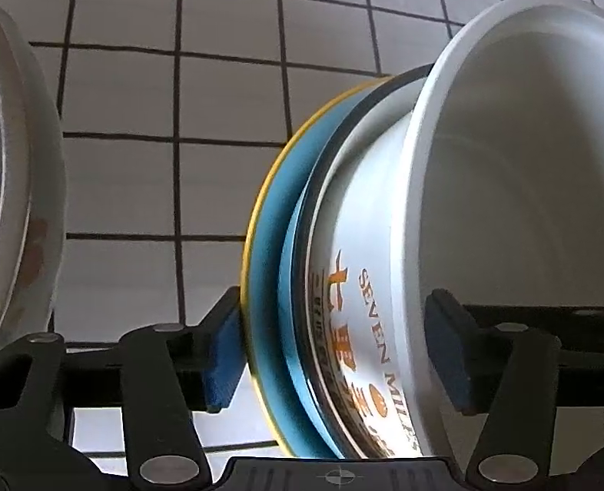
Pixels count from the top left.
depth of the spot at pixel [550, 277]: 183 mm.
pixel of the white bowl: [558, 148]
